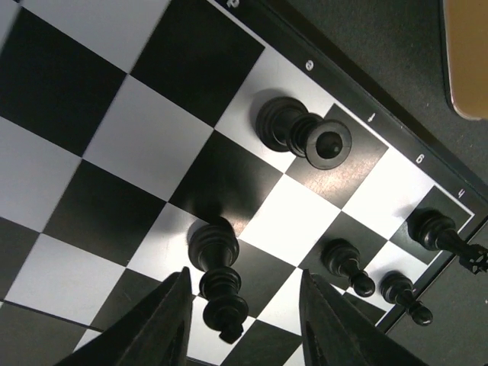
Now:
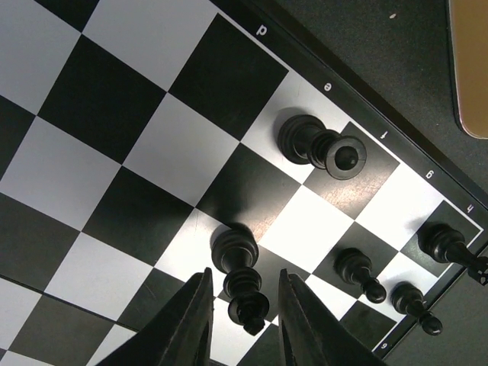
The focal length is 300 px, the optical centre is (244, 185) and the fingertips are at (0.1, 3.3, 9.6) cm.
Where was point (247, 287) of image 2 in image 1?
[224, 289]
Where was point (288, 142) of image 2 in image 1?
[267, 128]
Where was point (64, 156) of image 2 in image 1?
[14, 150]
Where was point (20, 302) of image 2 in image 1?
out of view
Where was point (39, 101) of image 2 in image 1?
out of view
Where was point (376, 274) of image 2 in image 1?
[364, 265]
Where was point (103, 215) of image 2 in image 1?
[65, 214]
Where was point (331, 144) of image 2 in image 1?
[311, 130]
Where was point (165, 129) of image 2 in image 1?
[129, 116]
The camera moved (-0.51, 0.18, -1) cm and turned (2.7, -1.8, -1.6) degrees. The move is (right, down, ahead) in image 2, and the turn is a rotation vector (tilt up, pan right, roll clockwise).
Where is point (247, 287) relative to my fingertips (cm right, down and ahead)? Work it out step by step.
Same point in image 1: (224, 289)
Lens distortion: small
Without the rotation = (224, 289) rotated by (-2.7, 1.8, 1.6) degrees = (230, 304)
Parallax in x = 230 - 247 = -17 px
Pixels from centre = 230 - 244 = -14 px
Depth = (focal length * move right - pixels from centre * move ahead) / parallax = (300 * (-0.51) - (-14) * (-1)) / (-17) = (-153 - 14) / (-17) = -167 / (-17) = 9.8 cm
Right of the camera = (x - centre x) * depth / focal length = (247 - 244) * 9.8 / 300 = 0.1 cm
Down from the camera = (y - centre y) * depth / focal length = (287 - 185) * 9.8 / 300 = 3.3 cm
Offset = (right, down, depth) - fingertips = (0.1, 3.3, 9.8) - (0.1, 3.3, 9.6) = (0.0, 0.0, 0.2) cm
If I closed now, would that point be between the fingertips? yes
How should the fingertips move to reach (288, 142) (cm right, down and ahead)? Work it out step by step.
Same point in image 1: (267, 128)
Lens distortion: small, but the point shifts too little to triangulate reliably
Depth ~ 10.9 cm
Right of the camera = (x - centre x) * depth / focal length = (288 - 244) * 10.9 / 300 = 1.6 cm
Down from the camera = (y - centre y) * depth / focal length = (142 - 185) * 10.9 / 300 = -1.6 cm
Offset = (right, down, depth) - fingertips = (1.6, -1.6, 10.9) - (0.1, 3.3, 9.6) = (1.5, -4.9, 1.3) cm
If I closed now, would that point be between the fingertips? no
